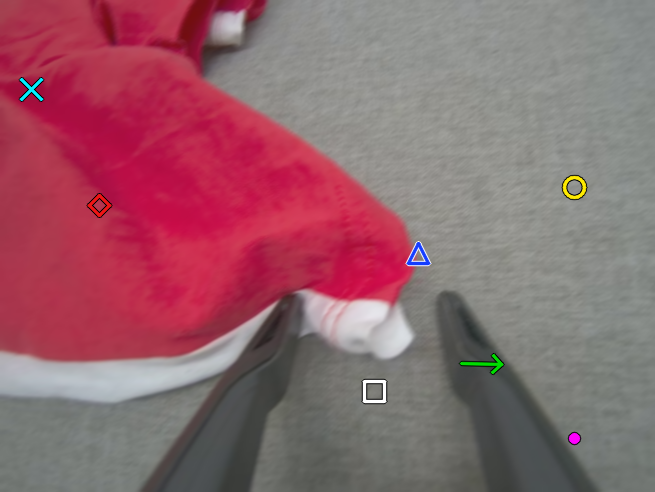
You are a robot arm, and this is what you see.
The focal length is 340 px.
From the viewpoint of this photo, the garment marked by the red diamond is 12 cm away.
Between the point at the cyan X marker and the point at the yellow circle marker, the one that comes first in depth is the point at the yellow circle marker.
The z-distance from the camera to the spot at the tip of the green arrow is 7 cm.
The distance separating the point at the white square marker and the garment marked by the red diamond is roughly 10 cm.
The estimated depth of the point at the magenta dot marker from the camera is 7 cm.
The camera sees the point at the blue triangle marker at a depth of 10 cm.
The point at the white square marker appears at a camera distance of 8 cm.
